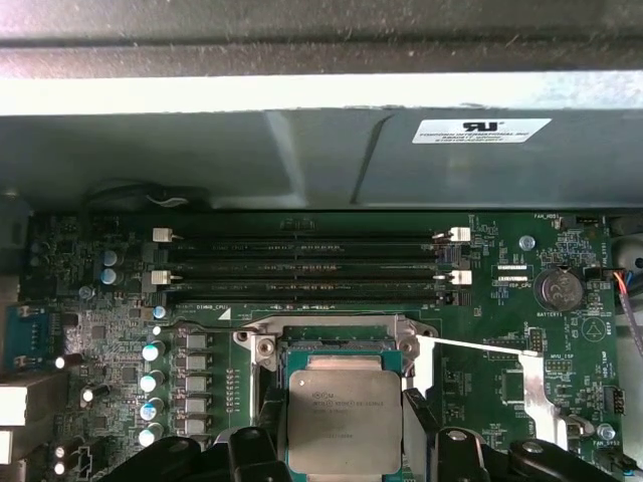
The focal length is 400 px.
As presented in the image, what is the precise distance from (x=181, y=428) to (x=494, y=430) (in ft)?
0.514

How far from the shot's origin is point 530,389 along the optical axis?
0.148 metres

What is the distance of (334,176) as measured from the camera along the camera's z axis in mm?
144

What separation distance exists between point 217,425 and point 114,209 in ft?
0.403

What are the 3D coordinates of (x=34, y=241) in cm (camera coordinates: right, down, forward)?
(-15.0, -0.2, 20.5)

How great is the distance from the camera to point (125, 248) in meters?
0.207

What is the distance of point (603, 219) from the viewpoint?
0.667 ft

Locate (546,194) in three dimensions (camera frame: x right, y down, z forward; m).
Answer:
(0.102, -0.023, 0.179)

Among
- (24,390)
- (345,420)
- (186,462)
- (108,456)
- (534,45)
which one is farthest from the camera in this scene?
(108,456)

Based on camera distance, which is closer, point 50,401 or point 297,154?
point 297,154

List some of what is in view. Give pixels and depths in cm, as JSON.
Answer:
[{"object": "white label", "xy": [481, 132], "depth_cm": 10.0}, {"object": "green board", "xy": [481, 301], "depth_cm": 20.2}, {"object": "cpu", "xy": [345, 418], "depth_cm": 14.6}]

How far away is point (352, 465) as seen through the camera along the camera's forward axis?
0.471 ft

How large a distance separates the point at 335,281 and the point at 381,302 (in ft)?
0.084

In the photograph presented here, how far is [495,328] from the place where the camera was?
0.660ft

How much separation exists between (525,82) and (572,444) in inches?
8.16

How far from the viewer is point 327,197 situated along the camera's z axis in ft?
0.589

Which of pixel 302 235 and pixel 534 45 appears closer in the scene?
pixel 534 45

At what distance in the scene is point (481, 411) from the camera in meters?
0.198
